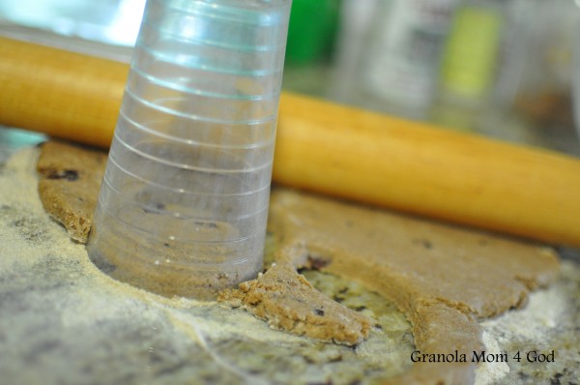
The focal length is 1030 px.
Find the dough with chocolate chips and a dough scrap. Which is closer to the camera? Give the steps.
Dough with chocolate chips: at (351, 251), depth ≈ 52.4 cm
Dough scrap: at (299, 307), depth ≈ 45.8 cm
Compare the depths: 45.8 < 52.4
Closer to the camera: dough scrap
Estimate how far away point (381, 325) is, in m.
0.481
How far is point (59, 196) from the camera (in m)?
0.499
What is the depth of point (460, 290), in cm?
50.7
